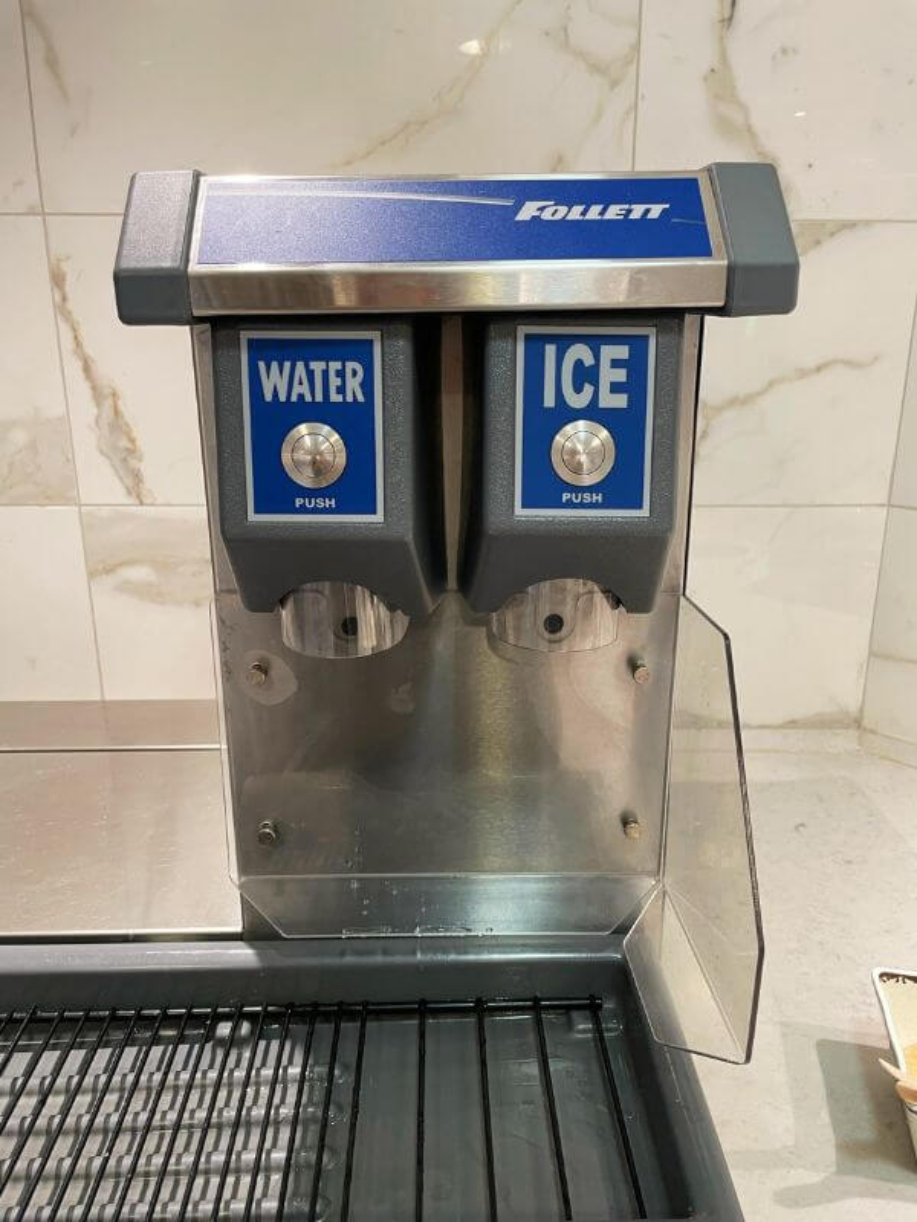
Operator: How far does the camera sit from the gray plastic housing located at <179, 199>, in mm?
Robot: 718 millimetres
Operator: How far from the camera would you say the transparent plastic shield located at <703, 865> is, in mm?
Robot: 786 millimetres
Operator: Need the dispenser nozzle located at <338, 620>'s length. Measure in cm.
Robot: 7.7 centimetres
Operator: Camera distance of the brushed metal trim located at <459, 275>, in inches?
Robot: 27.3 inches
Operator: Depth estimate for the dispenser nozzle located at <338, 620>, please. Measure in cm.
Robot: 76.3 centimetres
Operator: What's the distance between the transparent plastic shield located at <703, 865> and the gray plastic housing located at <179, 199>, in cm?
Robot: 50.0 centimetres
